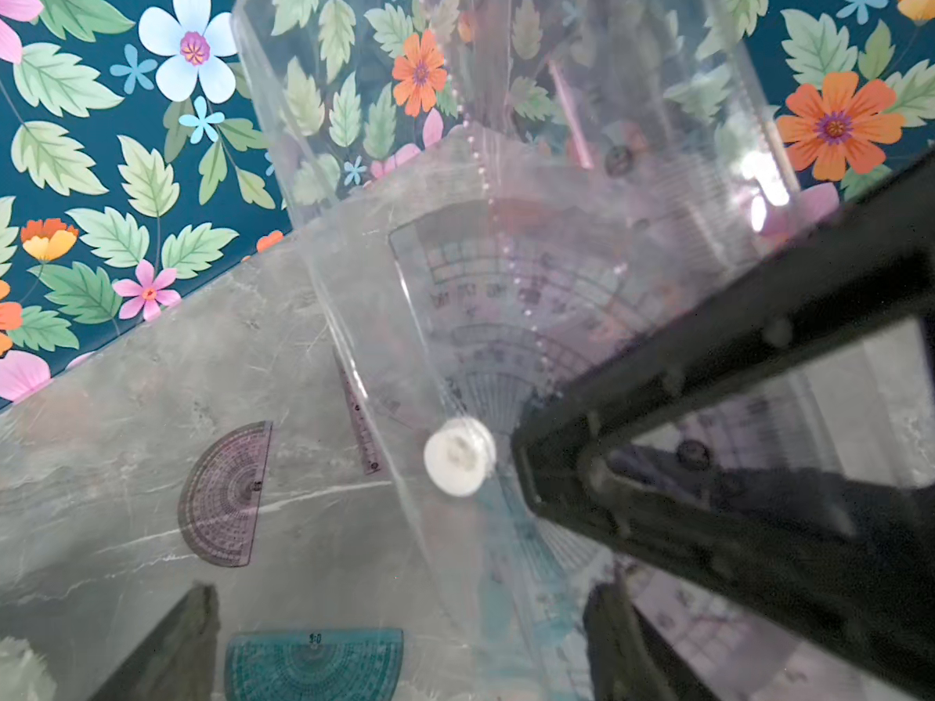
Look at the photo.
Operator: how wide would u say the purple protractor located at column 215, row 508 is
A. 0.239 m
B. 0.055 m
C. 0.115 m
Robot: B
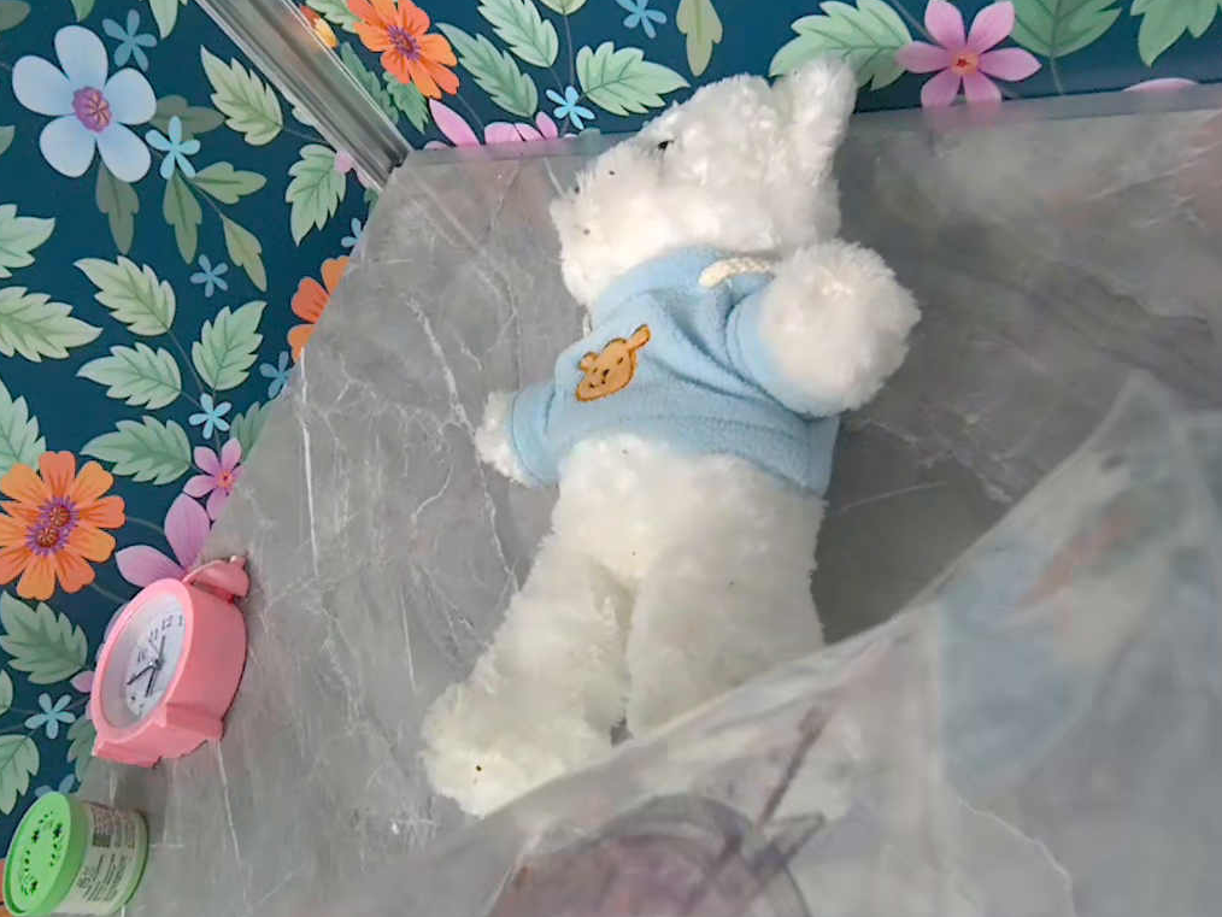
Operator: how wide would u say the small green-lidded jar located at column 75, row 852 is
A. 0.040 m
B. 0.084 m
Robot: B
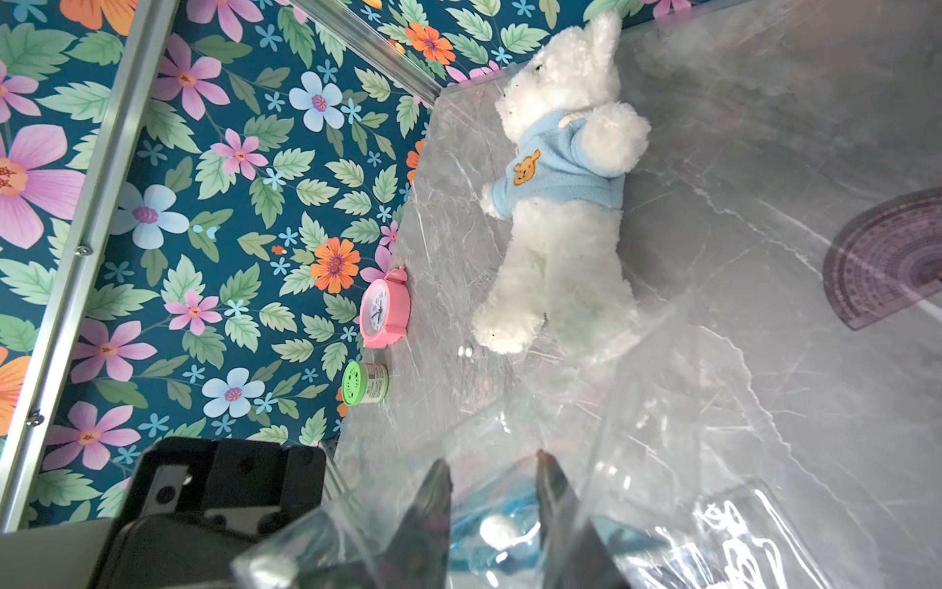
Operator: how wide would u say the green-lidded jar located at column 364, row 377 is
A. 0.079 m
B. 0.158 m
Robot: A
